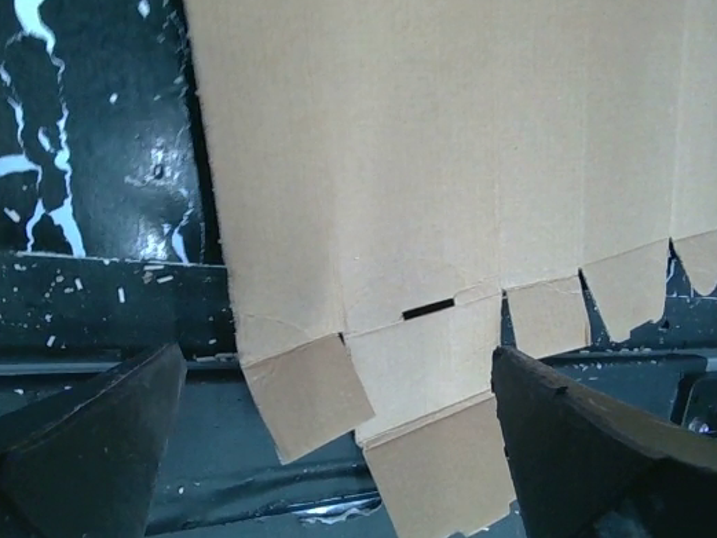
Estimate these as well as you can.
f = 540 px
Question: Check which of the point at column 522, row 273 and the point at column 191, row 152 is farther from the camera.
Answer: the point at column 522, row 273

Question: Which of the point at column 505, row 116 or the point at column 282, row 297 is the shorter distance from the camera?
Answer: the point at column 282, row 297

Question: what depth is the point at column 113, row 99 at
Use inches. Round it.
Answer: about 7 inches

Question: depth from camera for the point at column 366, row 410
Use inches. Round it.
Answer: about 8 inches

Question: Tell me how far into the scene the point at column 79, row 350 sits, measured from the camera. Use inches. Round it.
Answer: about 7 inches

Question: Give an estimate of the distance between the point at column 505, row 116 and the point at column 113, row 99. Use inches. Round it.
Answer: about 7 inches

